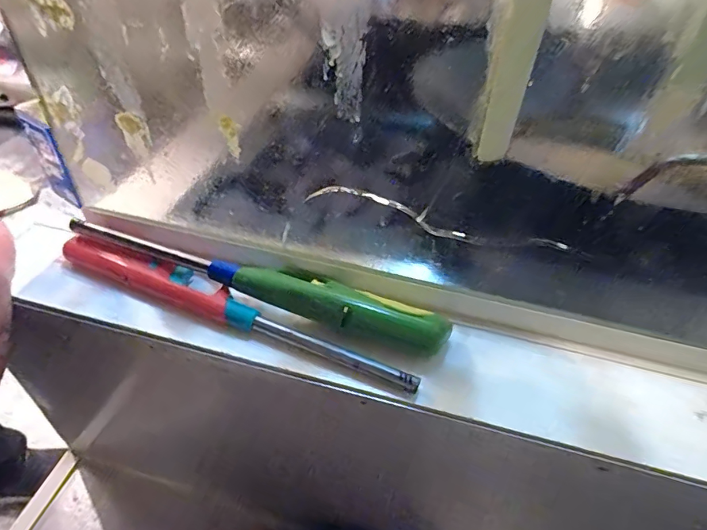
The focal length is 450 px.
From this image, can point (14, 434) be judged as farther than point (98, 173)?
Yes

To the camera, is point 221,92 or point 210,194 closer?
point 221,92

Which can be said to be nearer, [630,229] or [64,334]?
[630,229]

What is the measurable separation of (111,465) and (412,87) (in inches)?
19.19

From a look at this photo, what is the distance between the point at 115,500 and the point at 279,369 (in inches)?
12.50

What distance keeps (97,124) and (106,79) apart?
0.04m

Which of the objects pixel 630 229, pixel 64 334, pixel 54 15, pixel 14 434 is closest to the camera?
pixel 54 15

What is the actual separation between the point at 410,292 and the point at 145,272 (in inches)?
7.19

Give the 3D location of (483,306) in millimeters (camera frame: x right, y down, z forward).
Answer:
(87, 28, 305)

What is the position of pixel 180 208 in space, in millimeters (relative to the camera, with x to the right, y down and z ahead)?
(-122, -40, 321)

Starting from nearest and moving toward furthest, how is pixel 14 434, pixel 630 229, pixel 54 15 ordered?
pixel 54 15, pixel 630 229, pixel 14 434

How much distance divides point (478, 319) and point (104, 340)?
1.193 ft

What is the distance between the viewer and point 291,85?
0.25 meters

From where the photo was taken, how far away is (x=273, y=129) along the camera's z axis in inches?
10.37

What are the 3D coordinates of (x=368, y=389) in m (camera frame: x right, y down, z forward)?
(0.009, 0.074, 0.272)

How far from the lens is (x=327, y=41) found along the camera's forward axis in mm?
225

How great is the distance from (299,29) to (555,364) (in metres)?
0.25

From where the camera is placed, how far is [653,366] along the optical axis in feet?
0.98

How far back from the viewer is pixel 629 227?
0.997 feet

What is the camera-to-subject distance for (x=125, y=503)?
459 mm

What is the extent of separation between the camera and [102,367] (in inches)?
17.97

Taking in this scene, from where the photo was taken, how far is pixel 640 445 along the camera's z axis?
256 mm

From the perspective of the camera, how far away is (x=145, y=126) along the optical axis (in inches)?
11.26
